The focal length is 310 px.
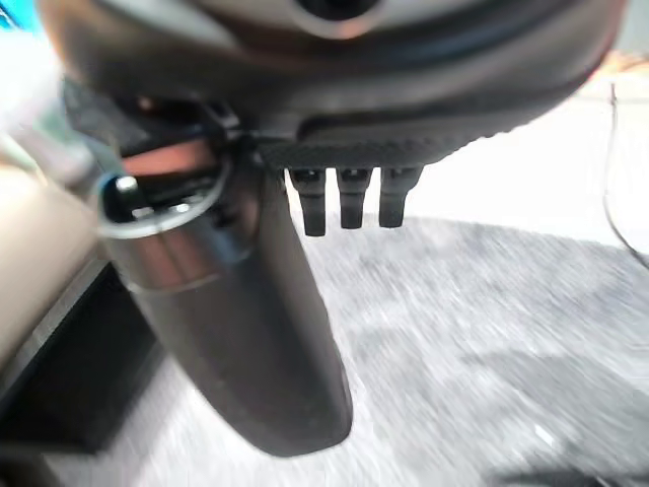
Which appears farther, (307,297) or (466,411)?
(466,411)

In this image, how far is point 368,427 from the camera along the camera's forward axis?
0.43 meters

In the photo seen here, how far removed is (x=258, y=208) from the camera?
5.7 centimetres

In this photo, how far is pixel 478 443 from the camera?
37.8 centimetres

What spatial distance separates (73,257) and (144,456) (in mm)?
362

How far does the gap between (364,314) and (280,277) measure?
0.47m

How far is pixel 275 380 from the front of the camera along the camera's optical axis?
0.07 metres

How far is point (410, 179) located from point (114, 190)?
9.2 centimetres

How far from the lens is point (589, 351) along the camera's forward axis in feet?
1.36

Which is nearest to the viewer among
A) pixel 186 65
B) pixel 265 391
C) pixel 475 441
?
pixel 186 65

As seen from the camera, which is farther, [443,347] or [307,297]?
[443,347]

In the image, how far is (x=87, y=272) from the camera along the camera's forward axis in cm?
42.6

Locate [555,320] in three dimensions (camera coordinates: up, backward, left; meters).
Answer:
(-0.099, -0.431, -0.329)

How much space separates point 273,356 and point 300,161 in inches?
1.65

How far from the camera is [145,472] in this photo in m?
0.51

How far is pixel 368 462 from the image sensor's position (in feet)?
1.33

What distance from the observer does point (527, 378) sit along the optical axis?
40.2 cm

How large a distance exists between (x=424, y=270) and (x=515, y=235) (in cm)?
15.5

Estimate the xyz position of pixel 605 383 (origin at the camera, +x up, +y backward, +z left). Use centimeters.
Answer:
(-17.2, -39.1, -36.7)

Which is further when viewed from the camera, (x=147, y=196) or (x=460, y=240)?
(x=460, y=240)

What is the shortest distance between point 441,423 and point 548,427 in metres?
0.12

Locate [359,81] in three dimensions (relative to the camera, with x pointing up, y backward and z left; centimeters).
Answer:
(2.4, -4.3, -0.5)

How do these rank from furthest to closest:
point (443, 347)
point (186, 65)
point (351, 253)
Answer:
point (351, 253)
point (443, 347)
point (186, 65)
